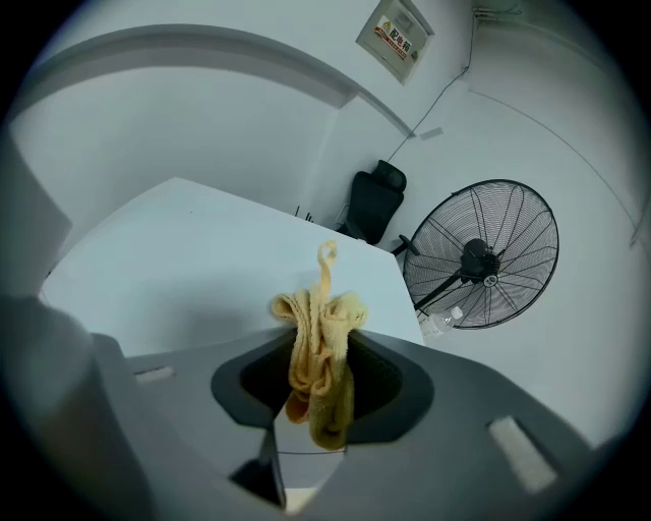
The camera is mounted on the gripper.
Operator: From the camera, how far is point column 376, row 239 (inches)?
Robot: 53.4 inches
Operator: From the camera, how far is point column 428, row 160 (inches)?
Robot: 38.4 inches
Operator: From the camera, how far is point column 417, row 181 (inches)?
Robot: 42.6 inches
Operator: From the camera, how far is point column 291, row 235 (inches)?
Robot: 8.0 inches
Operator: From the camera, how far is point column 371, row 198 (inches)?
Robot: 44.8 inches
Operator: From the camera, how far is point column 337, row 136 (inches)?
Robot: 32.2 inches
